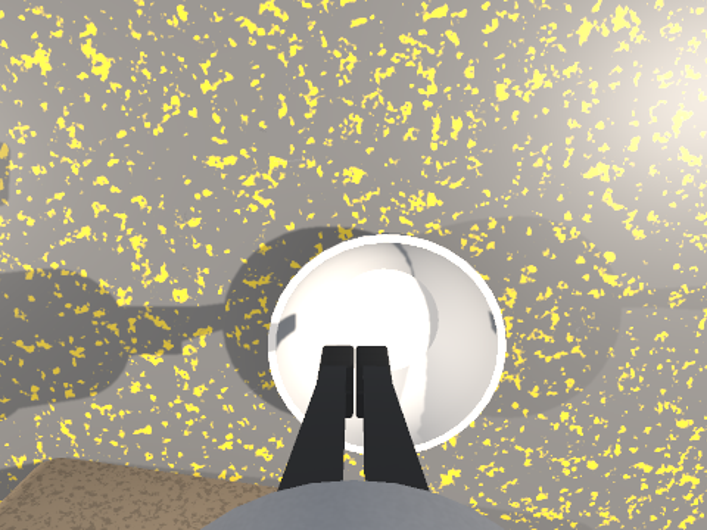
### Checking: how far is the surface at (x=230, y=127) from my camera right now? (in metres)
0.222 metres.

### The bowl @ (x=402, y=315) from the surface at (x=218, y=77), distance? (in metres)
0.127 metres.

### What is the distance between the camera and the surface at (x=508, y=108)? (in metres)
0.217 metres.

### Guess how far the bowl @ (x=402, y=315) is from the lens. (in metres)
0.236 metres.

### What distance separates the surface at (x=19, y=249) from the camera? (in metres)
0.237 metres.

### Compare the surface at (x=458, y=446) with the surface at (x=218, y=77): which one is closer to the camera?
The surface at (x=218, y=77).

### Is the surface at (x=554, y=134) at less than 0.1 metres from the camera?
No.

